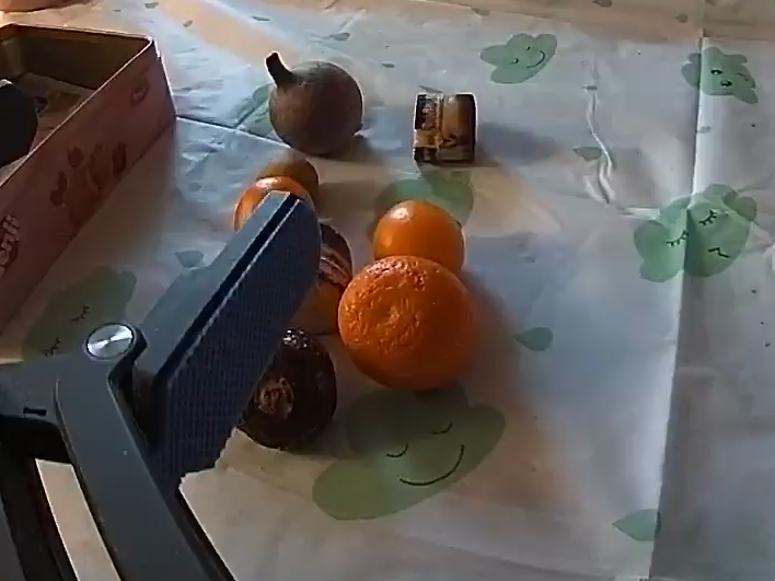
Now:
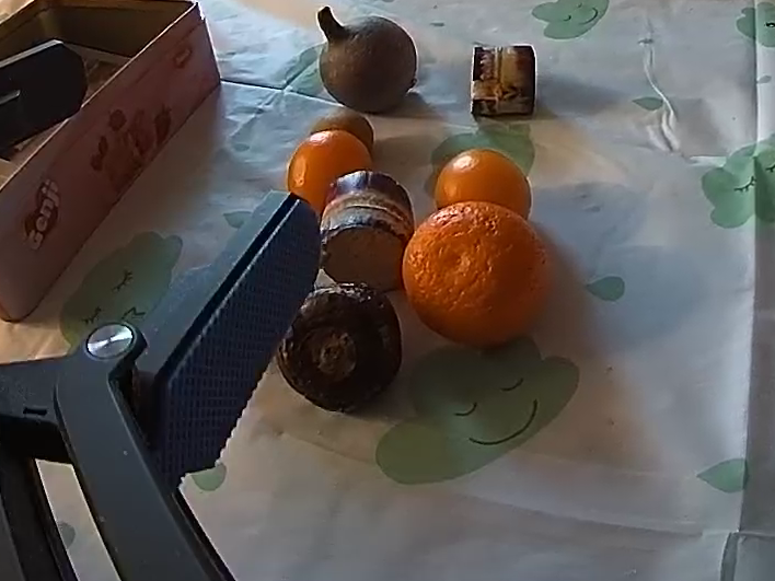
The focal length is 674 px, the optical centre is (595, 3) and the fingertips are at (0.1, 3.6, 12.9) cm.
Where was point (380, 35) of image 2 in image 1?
[326, 81]
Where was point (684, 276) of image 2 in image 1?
[611, 329]
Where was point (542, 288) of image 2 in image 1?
[470, 340]
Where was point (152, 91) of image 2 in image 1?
[109, 127]
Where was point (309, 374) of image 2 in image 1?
[251, 413]
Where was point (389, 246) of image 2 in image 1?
[326, 294]
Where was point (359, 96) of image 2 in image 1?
[306, 140]
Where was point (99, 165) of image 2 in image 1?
[58, 200]
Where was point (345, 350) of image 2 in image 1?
[282, 393]
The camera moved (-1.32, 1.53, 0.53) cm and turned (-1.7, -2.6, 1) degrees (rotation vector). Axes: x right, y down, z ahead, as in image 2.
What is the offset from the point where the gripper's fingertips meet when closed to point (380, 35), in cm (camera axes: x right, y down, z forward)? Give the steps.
Same point in image 1: (326, 81)
Lens distortion: too large to triangulate
Depth by eye ~ 30.6 cm
Right of the camera ~ -10.1 cm
Down from the camera ~ 1.5 cm
From the fingertips = (right, down, depth) - fingertips = (-10.1, 1.5, 30.6) - (0.1, 3.6, 12.9) = (-10.2, -2.1, 17.7) cm
Between the fingers? no
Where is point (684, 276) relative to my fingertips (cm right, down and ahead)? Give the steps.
Same point in image 1: (611, 329)
Lens distortion: too large to triangulate
Depth by eye ~ 22.1 cm
Right of the camera ~ 3.1 cm
Down from the camera ~ 9.6 cm
From the fingertips = (right, down, depth) - fingertips = (3.1, 9.6, 22.1) - (0.1, 3.6, 12.9) = (3.0, 6.0, 9.2) cm
Between the fingers? no
